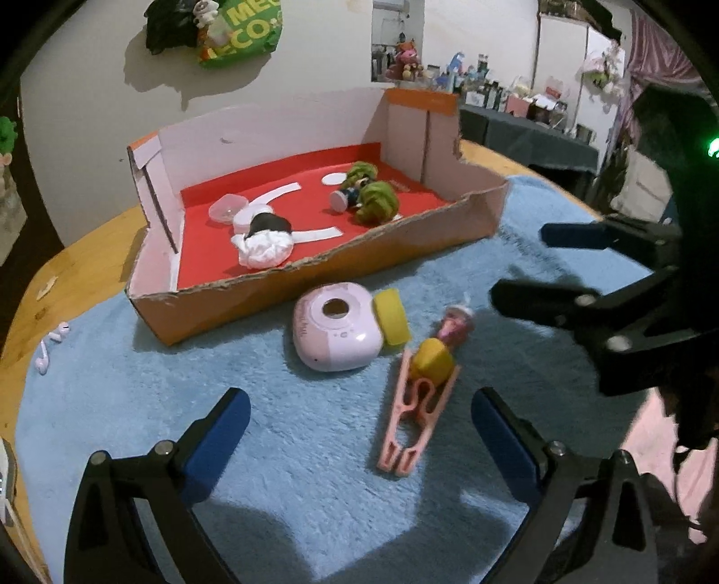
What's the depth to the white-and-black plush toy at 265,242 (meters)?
That's 0.168 m.
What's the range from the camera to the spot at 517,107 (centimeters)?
Estimated at 104.3 cm.
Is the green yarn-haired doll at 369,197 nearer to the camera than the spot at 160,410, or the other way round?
The spot at 160,410 is nearer the lens.
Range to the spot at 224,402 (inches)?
That's 3.6 in.
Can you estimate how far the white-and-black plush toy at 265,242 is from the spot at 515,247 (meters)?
roughly 0.205 m
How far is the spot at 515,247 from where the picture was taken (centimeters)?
21.3 cm, roughly.
